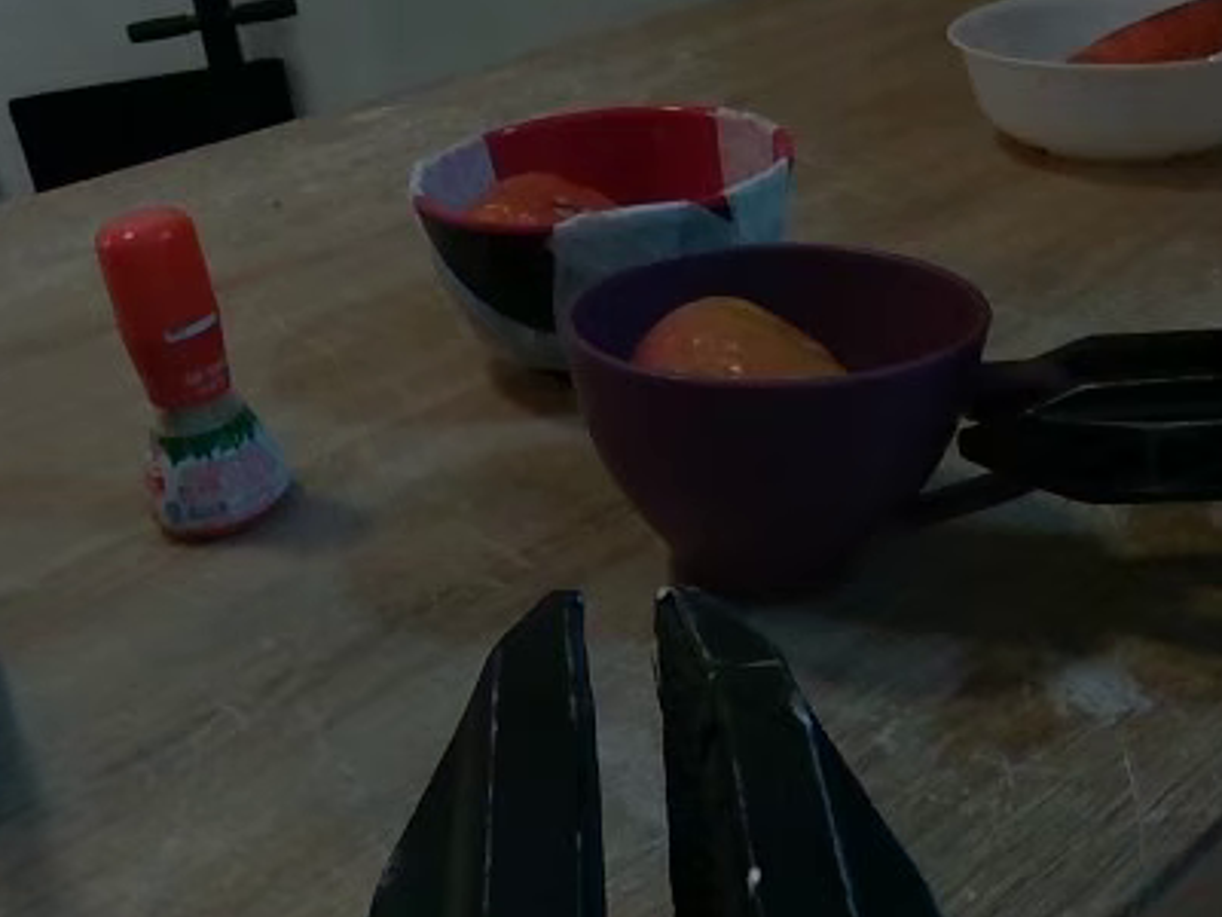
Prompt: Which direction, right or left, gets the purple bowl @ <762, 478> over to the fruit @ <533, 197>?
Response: Left.

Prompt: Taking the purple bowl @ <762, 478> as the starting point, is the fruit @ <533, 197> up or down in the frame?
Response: Up.

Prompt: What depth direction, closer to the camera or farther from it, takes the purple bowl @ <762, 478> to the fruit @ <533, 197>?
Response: Farther.

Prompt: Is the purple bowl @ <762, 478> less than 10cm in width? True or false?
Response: True.

